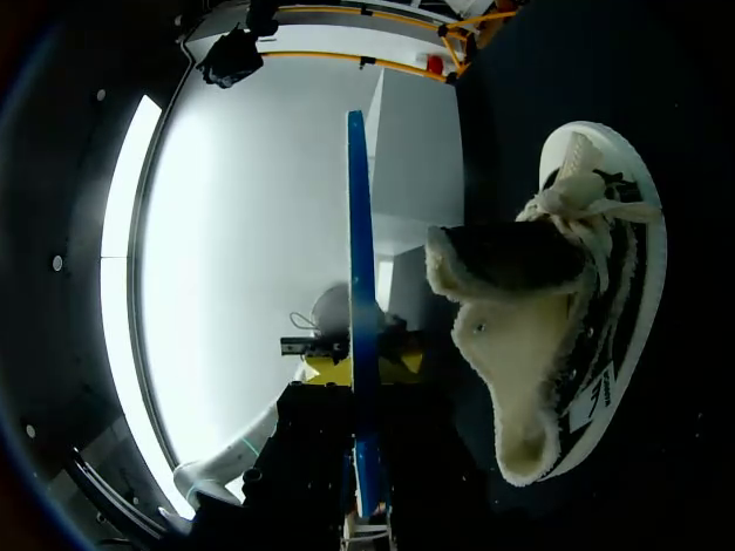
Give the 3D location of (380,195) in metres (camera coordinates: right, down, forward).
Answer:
(0.017, -0.105, 0.314)

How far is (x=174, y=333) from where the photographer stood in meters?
1.37

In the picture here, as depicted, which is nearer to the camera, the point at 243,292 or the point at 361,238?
the point at 361,238

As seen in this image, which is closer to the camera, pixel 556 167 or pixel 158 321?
pixel 556 167

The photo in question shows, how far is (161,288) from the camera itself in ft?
4.44

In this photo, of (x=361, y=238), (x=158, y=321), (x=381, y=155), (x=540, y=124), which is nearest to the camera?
(x=361, y=238)

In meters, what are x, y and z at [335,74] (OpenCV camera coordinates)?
(-0.249, -1.576, 1.463)

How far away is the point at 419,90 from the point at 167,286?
1.89m

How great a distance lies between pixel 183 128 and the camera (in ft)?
4.33

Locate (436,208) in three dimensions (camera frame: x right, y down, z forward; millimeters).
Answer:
(97, -94, 329)

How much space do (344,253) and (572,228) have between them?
149.8 cm

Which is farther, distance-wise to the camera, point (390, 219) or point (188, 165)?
point (188, 165)

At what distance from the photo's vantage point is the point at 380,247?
607 mm

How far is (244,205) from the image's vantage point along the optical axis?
143.4cm

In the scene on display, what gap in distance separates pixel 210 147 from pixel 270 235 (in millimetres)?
871

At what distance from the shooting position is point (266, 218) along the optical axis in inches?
57.59

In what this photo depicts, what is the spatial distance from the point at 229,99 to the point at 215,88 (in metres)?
0.26

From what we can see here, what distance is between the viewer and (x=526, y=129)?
19.3 centimetres

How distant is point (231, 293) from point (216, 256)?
0.27 meters

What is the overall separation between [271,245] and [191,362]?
3.495 ft

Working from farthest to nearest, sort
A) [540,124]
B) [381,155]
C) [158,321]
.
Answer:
[158,321]
[381,155]
[540,124]

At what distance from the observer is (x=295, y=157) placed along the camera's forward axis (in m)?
1.47

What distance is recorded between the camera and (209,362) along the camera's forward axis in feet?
4.64
